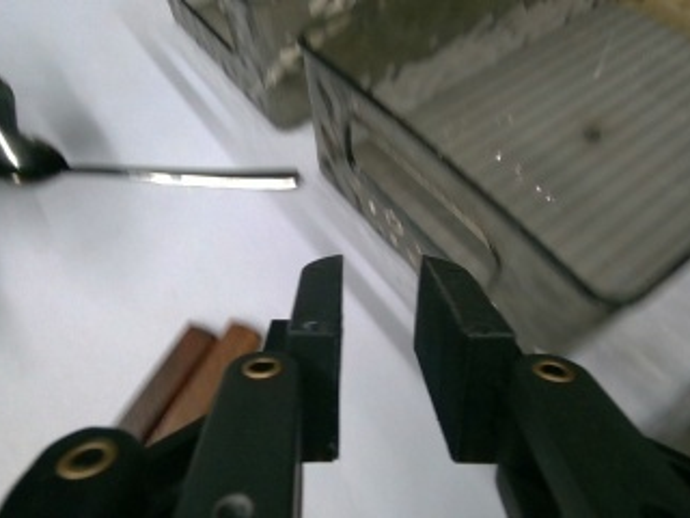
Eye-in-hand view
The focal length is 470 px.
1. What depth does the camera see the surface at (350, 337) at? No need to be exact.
Around 8 in
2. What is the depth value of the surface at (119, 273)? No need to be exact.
Around 9 in
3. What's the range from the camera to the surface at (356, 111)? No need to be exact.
Around 7 in
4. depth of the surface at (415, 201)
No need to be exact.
Around 7 in
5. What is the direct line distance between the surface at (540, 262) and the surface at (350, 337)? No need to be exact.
Around 4 in
